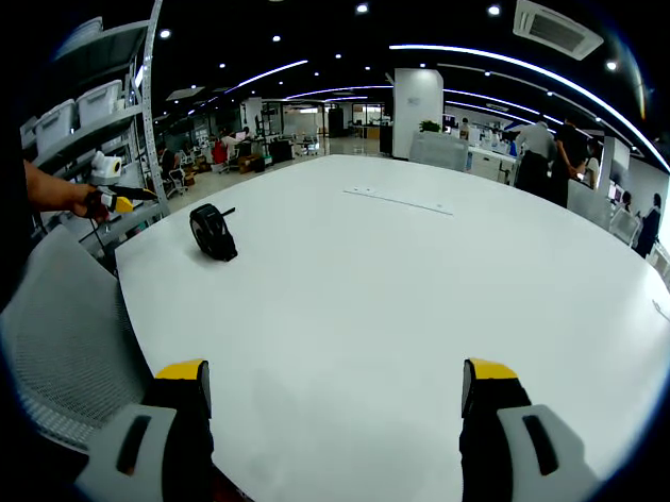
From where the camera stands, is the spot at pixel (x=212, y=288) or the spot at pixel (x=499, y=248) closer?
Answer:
the spot at pixel (x=212, y=288)
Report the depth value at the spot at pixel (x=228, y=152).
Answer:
about 418.0 centimetres
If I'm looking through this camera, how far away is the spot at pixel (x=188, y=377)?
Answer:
about 7.7 centimetres
